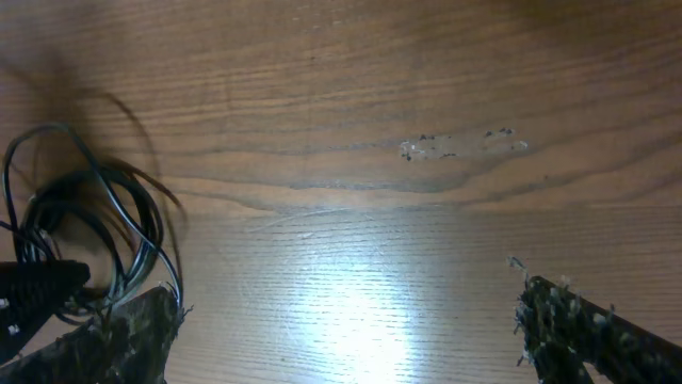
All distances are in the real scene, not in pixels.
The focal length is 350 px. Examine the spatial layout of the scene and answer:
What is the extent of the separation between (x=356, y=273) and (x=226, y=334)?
0.447 feet

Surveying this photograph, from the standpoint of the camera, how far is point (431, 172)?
0.241 metres

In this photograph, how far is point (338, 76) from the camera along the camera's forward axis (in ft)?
0.798

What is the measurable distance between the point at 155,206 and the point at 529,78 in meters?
0.303

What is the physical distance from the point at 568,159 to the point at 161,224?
0.317 m

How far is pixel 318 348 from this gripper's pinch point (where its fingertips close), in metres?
0.217

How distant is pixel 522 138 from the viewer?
0.224m

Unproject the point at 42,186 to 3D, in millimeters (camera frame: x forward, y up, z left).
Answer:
(323, 4, 279)

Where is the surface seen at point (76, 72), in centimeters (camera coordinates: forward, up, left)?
(29.1, 10.1, 22.3)

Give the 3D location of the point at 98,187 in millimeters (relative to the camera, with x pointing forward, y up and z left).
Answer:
(308, 3, 215)

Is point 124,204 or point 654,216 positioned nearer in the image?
point 654,216

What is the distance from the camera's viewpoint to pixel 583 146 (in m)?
0.217

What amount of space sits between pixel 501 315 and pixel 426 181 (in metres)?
0.111

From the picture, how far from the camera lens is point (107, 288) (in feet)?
1.075

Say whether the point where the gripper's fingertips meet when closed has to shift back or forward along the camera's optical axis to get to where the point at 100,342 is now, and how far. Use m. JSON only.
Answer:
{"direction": "back", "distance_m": 0.031}

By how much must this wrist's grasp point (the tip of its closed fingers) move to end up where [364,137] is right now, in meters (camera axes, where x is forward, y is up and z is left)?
(0.152, 0.073, -0.020)

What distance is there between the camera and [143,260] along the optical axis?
0.307 metres

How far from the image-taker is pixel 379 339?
27.4 cm

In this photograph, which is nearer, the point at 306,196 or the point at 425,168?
the point at 425,168

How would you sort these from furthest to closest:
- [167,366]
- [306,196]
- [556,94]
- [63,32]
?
[167,366]
[63,32]
[306,196]
[556,94]

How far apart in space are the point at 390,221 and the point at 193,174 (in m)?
0.164

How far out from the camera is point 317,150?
0.843ft

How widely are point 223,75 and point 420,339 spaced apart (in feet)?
0.830

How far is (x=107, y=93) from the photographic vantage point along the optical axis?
11.35 inches

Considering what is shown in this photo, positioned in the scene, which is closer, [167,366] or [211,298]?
[211,298]

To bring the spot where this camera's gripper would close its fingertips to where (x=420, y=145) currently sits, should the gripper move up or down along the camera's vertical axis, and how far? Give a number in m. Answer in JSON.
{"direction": "up", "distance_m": 0.066}

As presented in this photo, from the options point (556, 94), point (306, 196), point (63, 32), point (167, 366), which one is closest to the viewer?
point (556, 94)
